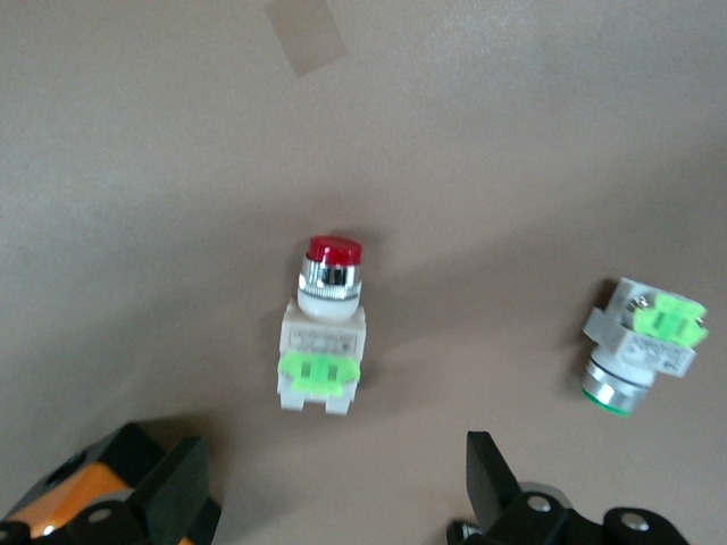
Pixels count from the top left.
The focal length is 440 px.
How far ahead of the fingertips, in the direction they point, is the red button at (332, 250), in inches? 1.0 in
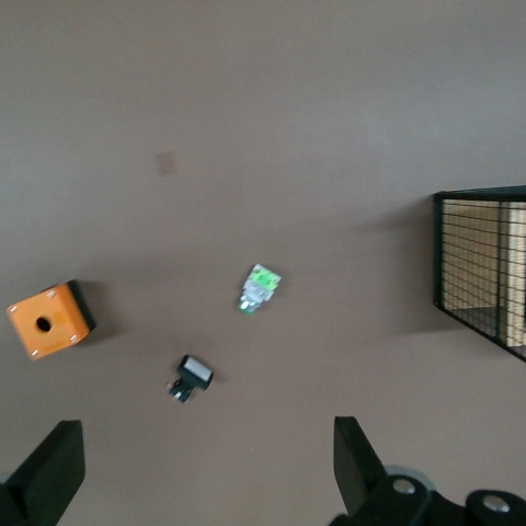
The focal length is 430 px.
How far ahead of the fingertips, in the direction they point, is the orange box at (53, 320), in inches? 14.8 in
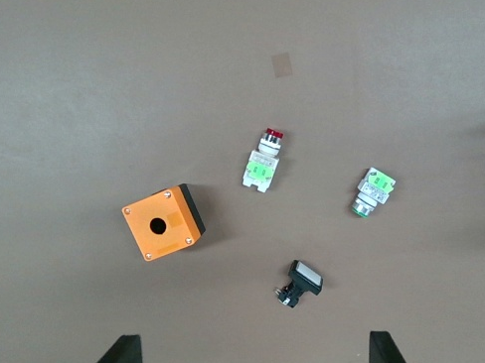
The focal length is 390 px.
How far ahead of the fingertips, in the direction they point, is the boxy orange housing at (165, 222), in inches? 13.0 in
